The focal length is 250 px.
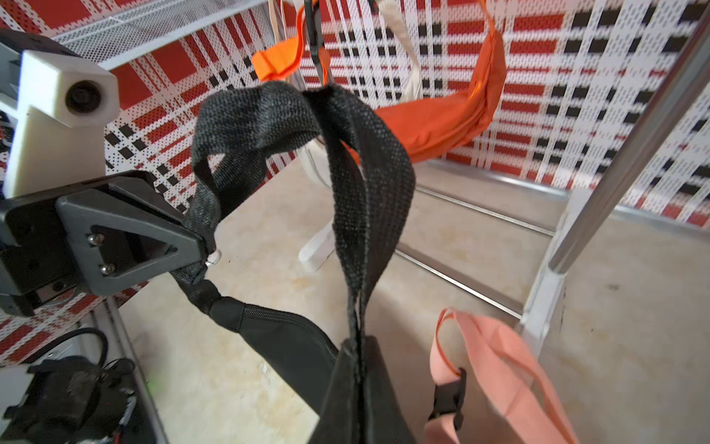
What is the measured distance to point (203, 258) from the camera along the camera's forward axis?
6.67 inches

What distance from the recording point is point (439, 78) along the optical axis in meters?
0.553

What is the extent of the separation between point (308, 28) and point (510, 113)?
0.437m

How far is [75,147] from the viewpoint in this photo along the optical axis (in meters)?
0.160

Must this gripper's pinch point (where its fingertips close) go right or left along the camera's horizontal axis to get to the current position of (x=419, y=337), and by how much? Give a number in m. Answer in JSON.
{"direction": "right", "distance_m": 0.099}

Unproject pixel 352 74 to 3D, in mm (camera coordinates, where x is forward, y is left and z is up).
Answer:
(685, 12, 371)

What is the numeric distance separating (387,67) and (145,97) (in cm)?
56.2

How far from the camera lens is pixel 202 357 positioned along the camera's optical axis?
460mm

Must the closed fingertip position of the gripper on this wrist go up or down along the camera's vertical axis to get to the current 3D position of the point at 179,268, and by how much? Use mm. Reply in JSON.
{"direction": "up", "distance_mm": 19}

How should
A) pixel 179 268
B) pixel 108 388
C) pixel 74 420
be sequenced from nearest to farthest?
pixel 179 268 → pixel 74 420 → pixel 108 388

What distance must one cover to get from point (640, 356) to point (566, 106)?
37.7 cm

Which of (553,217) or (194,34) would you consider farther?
(194,34)

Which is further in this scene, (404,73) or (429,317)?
(404,73)

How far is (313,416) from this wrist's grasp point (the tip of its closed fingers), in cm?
35.0

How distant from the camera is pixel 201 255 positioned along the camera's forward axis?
166 mm

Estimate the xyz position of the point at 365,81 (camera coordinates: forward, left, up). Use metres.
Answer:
(0.679, -0.021, 0.347)

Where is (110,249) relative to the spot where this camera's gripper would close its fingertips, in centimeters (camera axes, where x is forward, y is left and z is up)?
(6.7, 16.3, 3.2)

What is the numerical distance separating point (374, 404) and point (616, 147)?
617mm

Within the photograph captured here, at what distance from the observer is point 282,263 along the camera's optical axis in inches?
21.97

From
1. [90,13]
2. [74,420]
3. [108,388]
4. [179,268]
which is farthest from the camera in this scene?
[90,13]

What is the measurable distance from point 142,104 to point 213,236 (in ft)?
1.971

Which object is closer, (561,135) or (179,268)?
(179,268)

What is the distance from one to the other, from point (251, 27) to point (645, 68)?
0.825m

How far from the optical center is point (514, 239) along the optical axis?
1.522 ft

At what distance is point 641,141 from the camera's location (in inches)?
8.22

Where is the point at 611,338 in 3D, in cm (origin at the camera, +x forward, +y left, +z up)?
(33.8, -34.7, -15.3)

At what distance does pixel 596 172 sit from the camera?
0.488 meters
